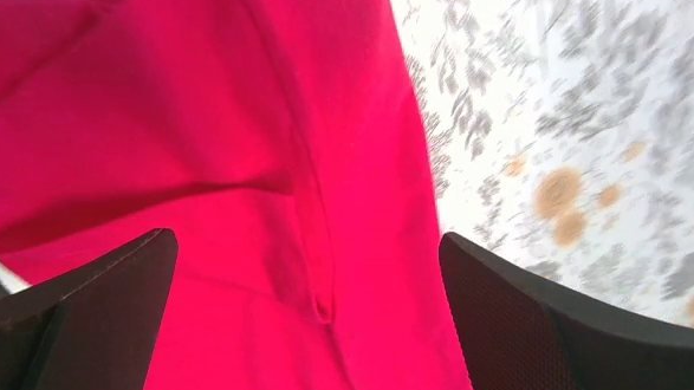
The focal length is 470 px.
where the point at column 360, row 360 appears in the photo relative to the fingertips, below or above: below
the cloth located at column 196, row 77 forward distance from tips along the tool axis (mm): 94
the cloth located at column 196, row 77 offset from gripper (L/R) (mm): left by 50
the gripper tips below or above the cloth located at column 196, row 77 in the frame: below
